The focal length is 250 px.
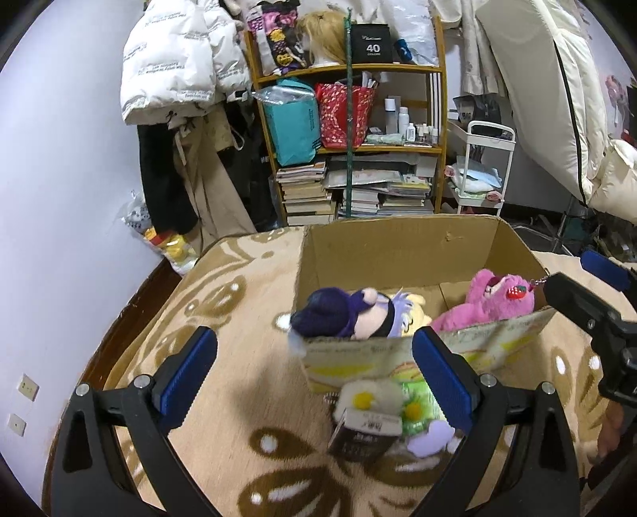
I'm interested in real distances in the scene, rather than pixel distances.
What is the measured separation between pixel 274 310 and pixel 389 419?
0.682ft

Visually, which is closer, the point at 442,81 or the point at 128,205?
the point at 442,81

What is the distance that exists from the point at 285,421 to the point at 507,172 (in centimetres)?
93.2

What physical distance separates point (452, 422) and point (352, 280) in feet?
0.822

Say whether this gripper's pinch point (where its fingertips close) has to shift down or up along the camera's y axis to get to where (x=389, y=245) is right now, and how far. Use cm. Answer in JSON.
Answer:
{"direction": "up", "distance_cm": 5.1}

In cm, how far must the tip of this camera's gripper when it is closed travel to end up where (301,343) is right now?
3.1

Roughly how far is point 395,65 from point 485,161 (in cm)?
60.0

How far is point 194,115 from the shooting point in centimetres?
68.4

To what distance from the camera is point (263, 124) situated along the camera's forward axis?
31.82 inches

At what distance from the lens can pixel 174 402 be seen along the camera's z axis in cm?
6.2

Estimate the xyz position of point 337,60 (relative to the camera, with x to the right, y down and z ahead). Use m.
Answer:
(0.082, -0.724, 0.673)

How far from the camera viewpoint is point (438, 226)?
256mm

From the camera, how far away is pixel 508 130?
53.0cm

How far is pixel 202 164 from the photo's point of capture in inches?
33.02

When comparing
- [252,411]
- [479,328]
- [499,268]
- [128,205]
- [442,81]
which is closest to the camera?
[479,328]

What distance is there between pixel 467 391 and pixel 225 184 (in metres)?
1.002

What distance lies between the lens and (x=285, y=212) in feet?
3.498

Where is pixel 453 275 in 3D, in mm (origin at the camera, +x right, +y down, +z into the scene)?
(190, 22, 299)

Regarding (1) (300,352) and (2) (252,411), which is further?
(2) (252,411)

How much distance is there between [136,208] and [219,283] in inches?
29.34

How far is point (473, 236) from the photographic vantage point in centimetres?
25.9

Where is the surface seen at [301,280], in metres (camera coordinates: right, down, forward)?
(-0.012, 0.018, 0.209)

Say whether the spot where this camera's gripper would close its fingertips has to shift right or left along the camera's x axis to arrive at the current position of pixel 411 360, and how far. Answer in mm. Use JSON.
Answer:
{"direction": "right", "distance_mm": 77}

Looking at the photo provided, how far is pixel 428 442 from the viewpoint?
14.8 centimetres

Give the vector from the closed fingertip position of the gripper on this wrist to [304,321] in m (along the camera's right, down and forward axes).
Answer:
(-0.006, 0.004, 0.021)

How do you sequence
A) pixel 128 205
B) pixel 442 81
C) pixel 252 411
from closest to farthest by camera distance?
pixel 252 411 < pixel 442 81 < pixel 128 205

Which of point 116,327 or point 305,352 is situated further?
point 116,327
